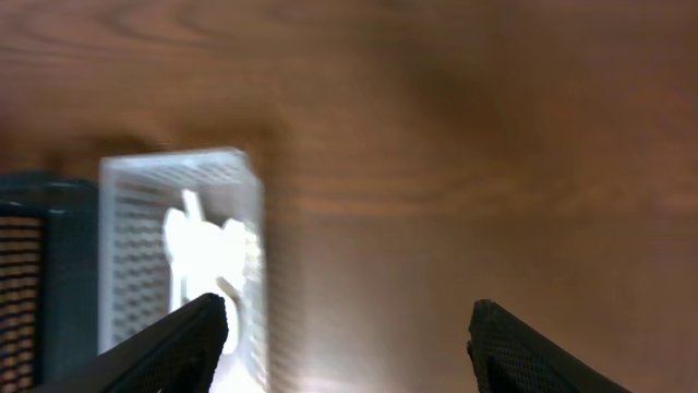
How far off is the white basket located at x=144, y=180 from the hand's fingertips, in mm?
323

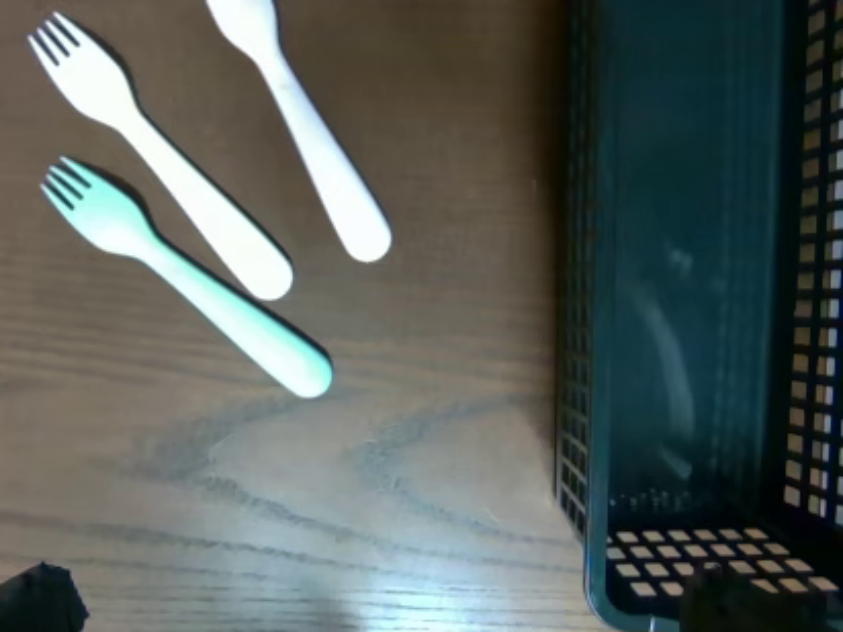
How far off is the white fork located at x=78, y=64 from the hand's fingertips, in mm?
289

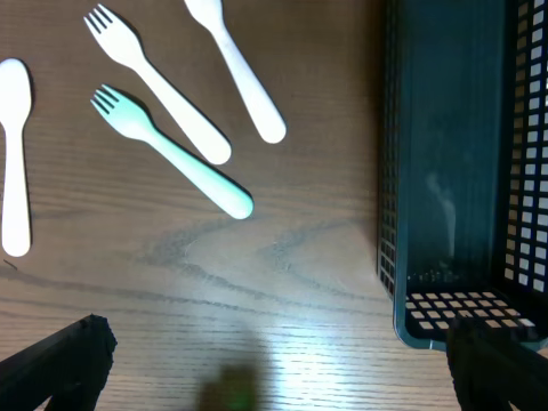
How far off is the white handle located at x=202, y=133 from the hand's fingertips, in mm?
235

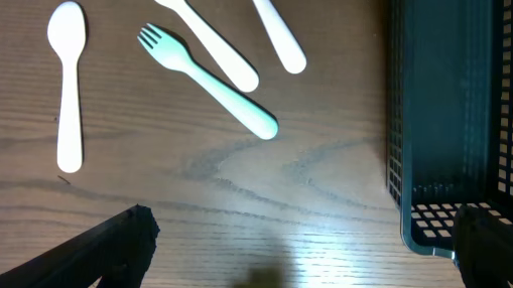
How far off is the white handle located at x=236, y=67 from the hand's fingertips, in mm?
233

